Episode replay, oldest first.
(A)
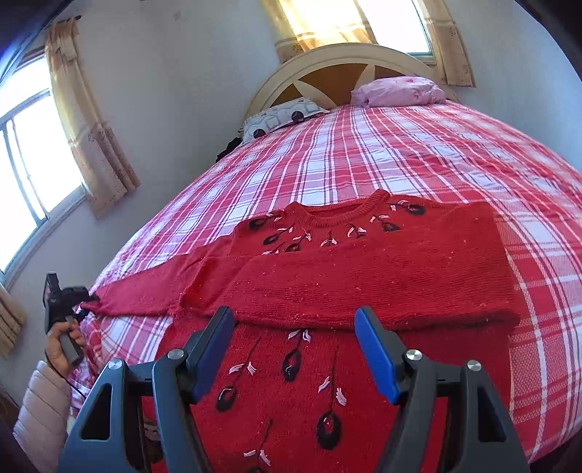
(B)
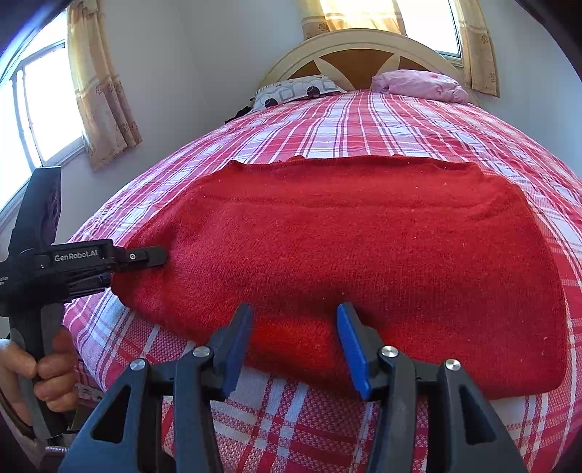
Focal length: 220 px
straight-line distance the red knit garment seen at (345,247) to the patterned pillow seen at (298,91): 55.0 inches
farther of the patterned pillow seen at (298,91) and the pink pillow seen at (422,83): the patterned pillow
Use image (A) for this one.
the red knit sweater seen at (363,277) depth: 8.5 inches
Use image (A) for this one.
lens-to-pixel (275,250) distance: 12.2 inches
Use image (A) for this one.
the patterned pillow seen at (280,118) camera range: 49.9 inches
